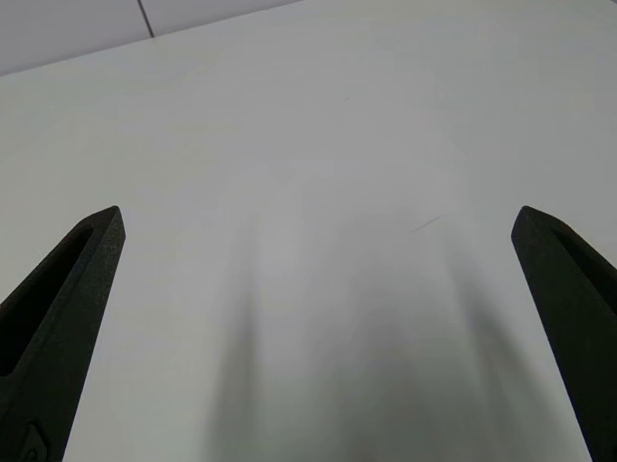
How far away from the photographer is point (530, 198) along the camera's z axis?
0.923 ft

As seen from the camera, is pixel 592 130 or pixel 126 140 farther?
pixel 126 140

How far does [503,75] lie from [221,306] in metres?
0.267

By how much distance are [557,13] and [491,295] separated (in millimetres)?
309

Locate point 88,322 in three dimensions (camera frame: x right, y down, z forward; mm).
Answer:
(-46, 19, 103)

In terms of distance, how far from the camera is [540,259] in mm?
125

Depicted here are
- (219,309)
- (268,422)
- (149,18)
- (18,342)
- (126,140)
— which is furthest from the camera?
(149,18)

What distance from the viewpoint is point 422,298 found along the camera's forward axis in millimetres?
242

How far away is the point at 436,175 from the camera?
1.005 ft

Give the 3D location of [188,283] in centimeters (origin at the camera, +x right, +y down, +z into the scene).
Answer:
(-6.5, 2.8, 26.6)

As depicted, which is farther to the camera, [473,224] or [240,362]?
[473,224]

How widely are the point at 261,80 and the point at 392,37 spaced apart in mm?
120

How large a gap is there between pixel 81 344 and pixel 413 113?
0.995ft

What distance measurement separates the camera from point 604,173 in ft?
0.947

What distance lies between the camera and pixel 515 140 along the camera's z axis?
0.320m

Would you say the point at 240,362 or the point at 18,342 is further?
the point at 240,362

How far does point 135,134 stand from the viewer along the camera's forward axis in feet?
1.296

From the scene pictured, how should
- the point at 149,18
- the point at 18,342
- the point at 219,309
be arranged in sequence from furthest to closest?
the point at 149,18 → the point at 219,309 → the point at 18,342

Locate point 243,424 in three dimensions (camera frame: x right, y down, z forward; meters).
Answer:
(-0.027, 0.079, 0.203)

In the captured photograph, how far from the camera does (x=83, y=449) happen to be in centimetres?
20.0

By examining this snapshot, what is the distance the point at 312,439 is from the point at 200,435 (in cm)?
4.5

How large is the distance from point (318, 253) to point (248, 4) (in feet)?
1.219

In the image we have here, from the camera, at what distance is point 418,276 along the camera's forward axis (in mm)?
251
